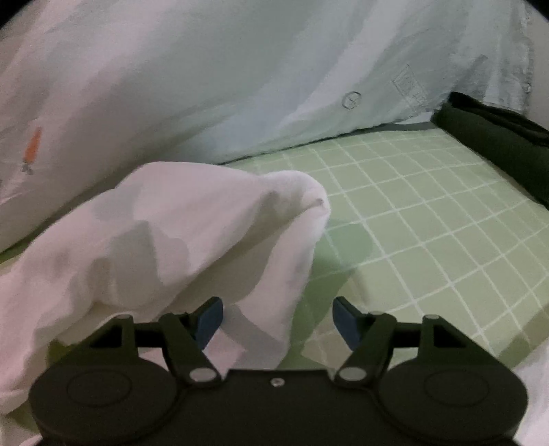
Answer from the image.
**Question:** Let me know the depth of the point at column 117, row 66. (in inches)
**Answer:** 7.4 in

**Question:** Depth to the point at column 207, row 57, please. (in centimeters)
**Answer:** 21.1 cm

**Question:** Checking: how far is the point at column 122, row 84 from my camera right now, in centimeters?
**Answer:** 20.6 cm

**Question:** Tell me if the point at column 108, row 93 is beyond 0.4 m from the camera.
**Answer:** no

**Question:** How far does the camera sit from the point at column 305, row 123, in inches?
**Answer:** 11.6 in

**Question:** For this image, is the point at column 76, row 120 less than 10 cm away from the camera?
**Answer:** no

